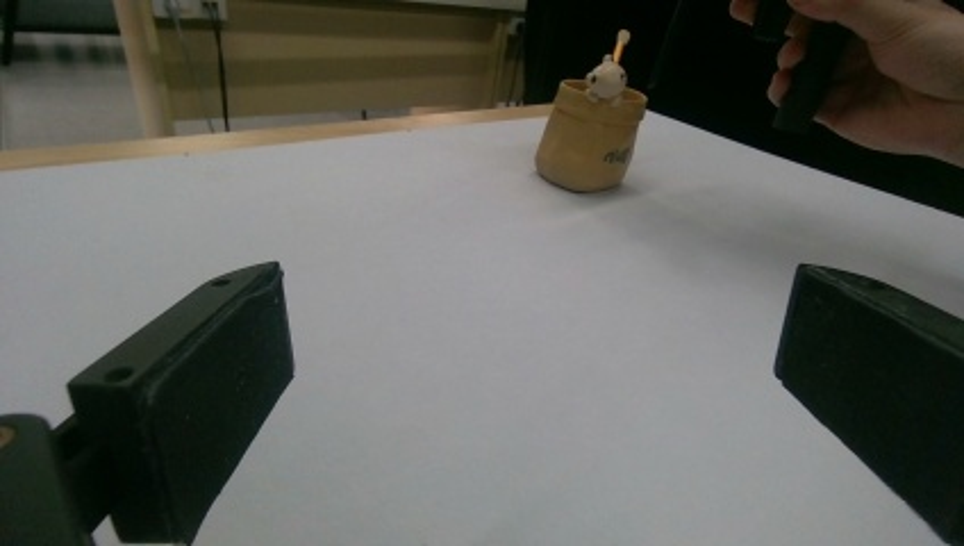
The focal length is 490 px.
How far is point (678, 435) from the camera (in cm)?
20.4
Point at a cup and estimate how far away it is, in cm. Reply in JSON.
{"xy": [589, 142], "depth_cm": 38.9}
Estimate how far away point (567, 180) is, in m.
0.406
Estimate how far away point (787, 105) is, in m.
0.344
